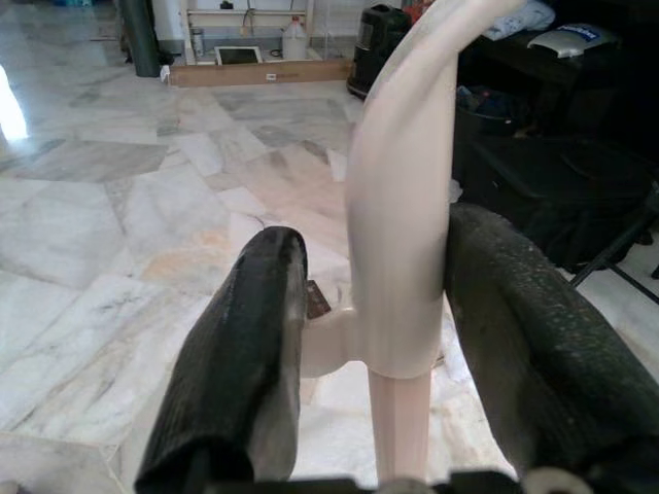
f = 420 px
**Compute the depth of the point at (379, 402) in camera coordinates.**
0.119 m

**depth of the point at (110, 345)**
0.877 m

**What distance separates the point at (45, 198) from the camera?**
1.260 m

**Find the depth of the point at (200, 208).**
1.266 m

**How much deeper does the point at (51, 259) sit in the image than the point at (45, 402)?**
0.278 m

